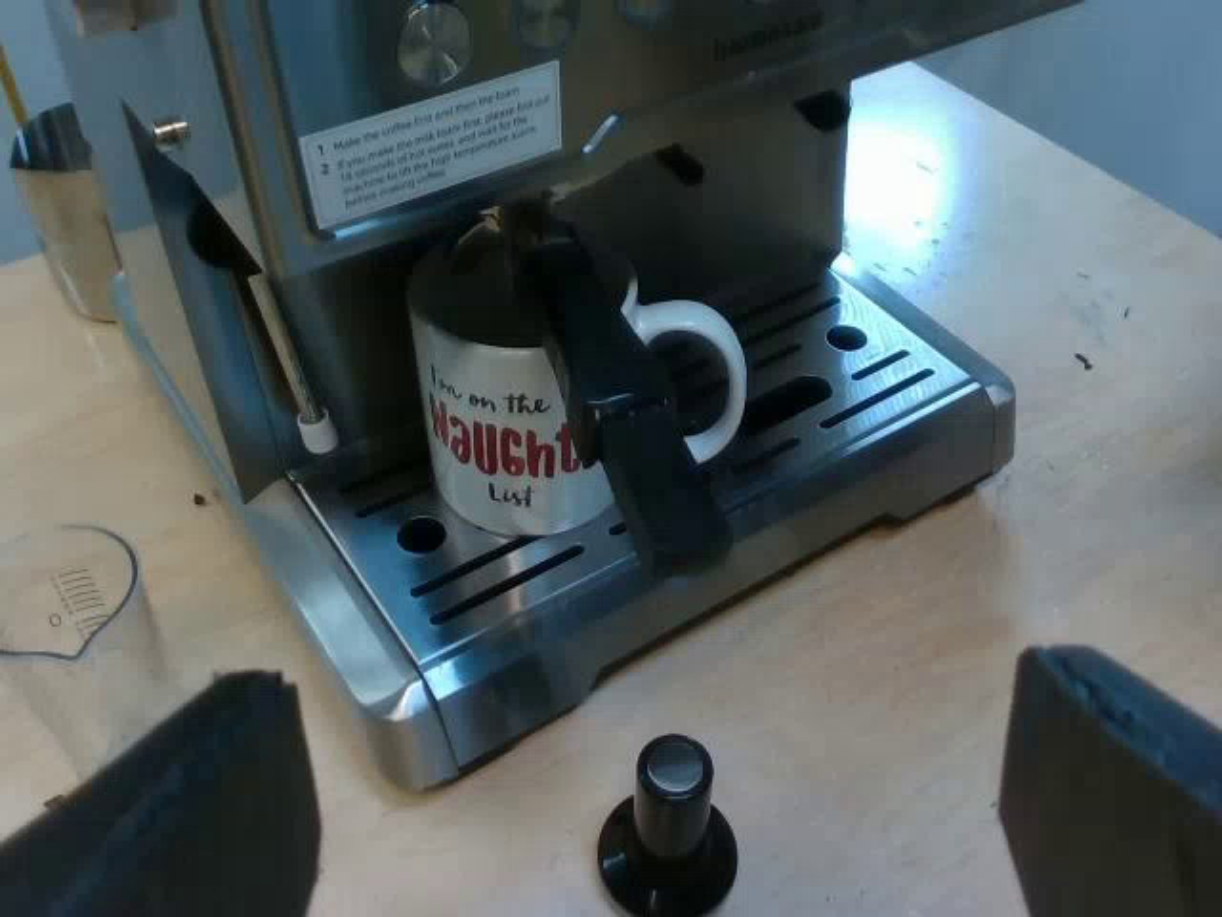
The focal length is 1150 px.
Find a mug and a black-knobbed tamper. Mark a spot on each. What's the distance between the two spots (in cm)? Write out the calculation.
Mug: pixel (506, 413), depth ≈ 39.8 cm
Black-knobbed tamper: pixel (669, 824), depth ≈ 37.4 cm
Offset across the image ≈ 14.5 cm
Depth offset = 39.8 - 37.4 = 2.4 cm
Distance = sqrt(offset across the image^2 + depth offset^2) = sqrt(14.5^2 + 2.4^2) = 14.7 cm
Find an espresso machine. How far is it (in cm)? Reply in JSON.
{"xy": [571, 115], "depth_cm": 30.0}
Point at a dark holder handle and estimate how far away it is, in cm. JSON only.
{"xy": [631, 442], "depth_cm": 28.9}
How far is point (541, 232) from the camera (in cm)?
34.5
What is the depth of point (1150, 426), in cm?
58.3
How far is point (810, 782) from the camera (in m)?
0.44
